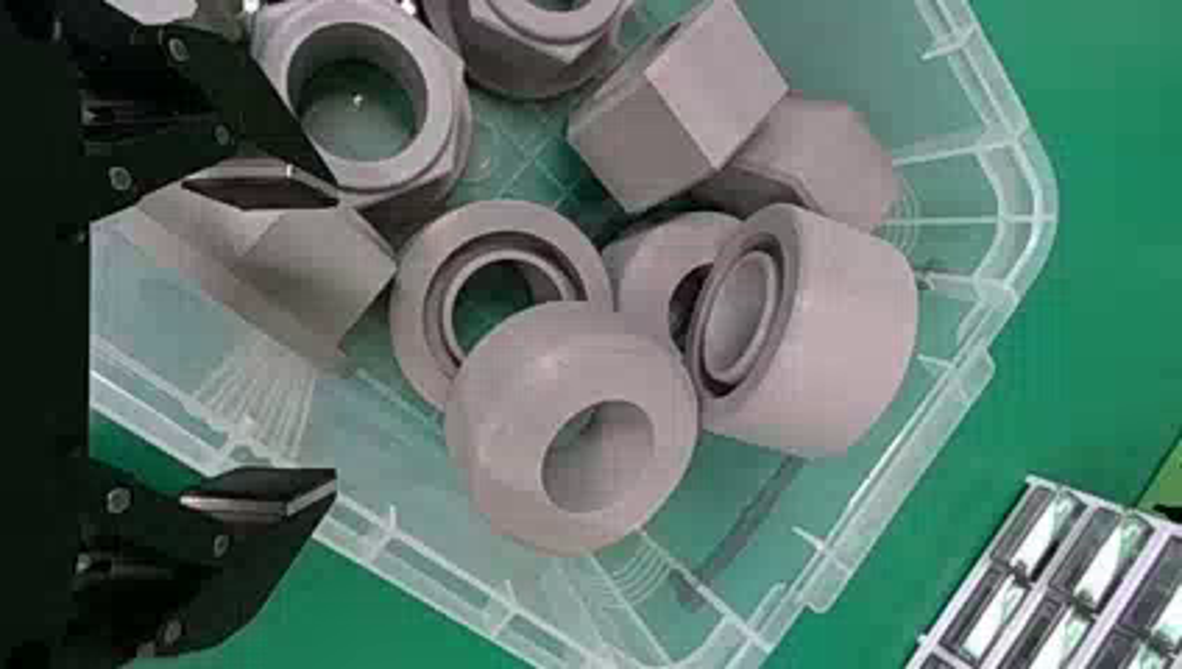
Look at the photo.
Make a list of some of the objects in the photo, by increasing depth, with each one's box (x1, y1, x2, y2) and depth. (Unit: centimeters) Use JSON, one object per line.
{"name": "gray plastic pipe fitting", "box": [120, 187, 396, 371], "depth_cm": 19.7}
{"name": "gray plastic pipe fitting", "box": [686, 203, 917, 457], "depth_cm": 20.7}
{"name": "gray plastic pipe fitting", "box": [251, 0, 474, 226], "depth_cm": 21.3}
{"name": "gray hexagonal nut", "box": [569, 0, 789, 212], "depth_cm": 23.3}
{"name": "gray plastic pipe fitting", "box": [446, 304, 700, 555], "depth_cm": 23.9}
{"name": "gray plastic pipe fitting", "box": [424, 0, 630, 100], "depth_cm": 25.8}
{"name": "gray hexagonal nut", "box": [694, 95, 900, 231], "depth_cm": 25.8}
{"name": "gray plastic pipe fitting", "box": [390, 201, 613, 407], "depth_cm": 26.6}
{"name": "clear plastic bin", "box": [92, 0, 1057, 669], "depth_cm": 27.5}
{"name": "gray plastic pipe fitting", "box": [602, 212, 742, 348], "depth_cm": 28.1}

